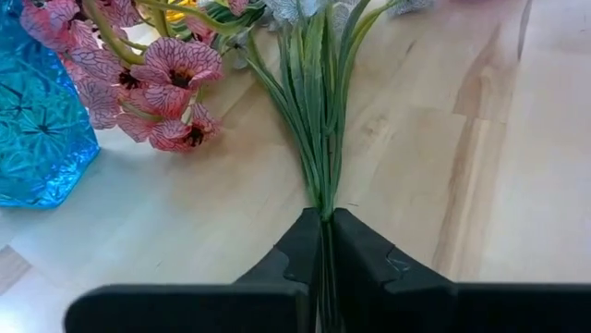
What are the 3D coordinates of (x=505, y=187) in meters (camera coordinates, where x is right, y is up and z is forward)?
(0.073, -0.006, 0.104)

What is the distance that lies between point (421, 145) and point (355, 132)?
26mm

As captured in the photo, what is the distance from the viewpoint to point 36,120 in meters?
0.118

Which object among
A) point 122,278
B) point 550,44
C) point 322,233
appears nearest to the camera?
point 322,233

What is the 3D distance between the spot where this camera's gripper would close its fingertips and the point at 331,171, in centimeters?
1.9

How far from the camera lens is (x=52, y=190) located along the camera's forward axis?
13.1 centimetres

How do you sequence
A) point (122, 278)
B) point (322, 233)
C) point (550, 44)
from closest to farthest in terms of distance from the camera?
point (322, 233) < point (122, 278) < point (550, 44)

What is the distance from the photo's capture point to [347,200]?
0.352 ft

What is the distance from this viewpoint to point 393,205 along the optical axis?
10.5cm

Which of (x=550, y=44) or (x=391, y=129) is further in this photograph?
(x=550, y=44)

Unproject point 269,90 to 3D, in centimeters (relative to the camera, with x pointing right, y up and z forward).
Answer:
(-1.4, 3.9, 14.8)

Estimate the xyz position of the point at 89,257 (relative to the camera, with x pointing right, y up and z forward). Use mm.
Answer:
(-81, -34, 115)

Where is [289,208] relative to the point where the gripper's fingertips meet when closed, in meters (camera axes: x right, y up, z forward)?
(-0.013, 0.005, 0.001)

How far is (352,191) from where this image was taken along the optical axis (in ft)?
0.358

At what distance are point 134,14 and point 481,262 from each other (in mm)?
157

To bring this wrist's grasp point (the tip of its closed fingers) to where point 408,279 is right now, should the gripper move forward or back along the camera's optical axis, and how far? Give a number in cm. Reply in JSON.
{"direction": "back", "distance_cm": 5.1}

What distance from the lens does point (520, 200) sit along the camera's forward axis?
0.100 metres

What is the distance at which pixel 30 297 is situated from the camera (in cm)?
10.9

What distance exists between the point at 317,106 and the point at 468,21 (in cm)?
10.7

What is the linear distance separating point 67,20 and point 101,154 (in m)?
0.065

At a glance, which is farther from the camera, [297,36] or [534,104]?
[297,36]

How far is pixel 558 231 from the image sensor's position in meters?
0.092

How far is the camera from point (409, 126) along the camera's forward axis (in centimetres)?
12.3

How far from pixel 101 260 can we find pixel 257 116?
0.087 meters

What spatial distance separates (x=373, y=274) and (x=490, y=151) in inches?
3.25

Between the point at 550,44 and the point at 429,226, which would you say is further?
the point at 550,44

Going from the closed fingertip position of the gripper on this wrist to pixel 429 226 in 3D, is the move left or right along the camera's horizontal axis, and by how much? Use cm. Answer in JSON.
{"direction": "right", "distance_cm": 3.4}
